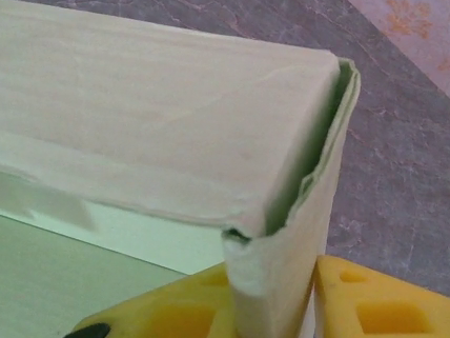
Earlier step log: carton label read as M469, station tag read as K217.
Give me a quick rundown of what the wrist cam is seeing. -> A pale cardboard box fills much of the left and centre of the view, with one corner close to the camera. Two yellow gripper fingers with cutouts are at the bottom, one on each side of the box's corner wall. Behind it is a greyish-purple marbled surface, with a bit of pink patterned material in the top right.
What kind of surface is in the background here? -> A greyish-purple surface with a marbled, veined look.
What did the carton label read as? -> M469
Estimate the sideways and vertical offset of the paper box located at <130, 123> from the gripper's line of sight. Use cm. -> Left 2.6 cm, up 4.2 cm
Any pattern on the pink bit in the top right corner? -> Faint orange floral-looking marks
